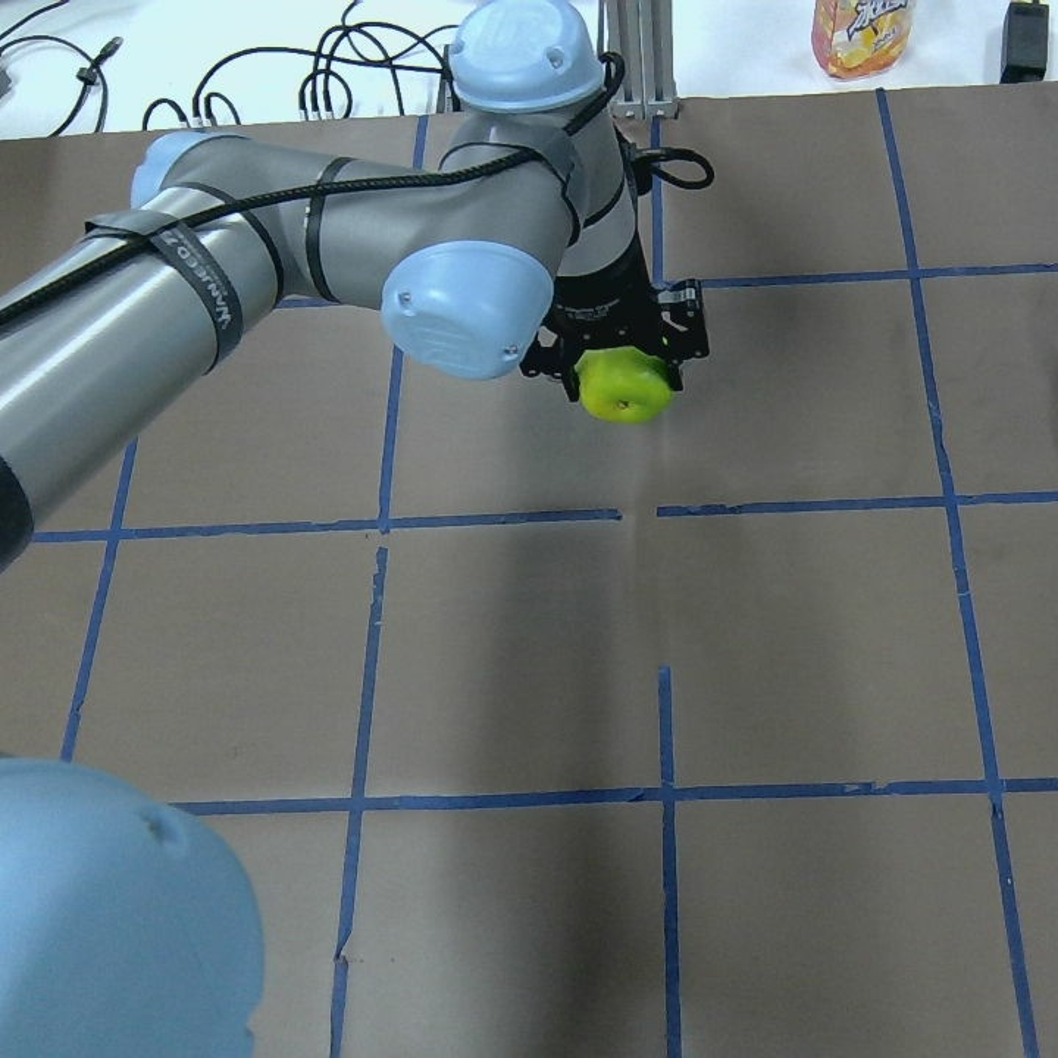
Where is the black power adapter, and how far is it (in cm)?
(1024, 22), 117.7 cm
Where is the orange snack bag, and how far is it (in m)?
(851, 38), 1.137 m
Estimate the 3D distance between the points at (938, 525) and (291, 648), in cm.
55.1
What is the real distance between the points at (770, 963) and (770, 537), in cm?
33.3
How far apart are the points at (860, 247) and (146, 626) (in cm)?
73.1
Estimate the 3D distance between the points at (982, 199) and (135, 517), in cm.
84.5
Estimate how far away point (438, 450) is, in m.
0.92
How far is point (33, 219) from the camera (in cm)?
106.0
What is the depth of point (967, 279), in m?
0.96
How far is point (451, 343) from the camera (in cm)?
50.9
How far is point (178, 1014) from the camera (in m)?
0.25
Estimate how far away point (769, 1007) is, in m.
0.72
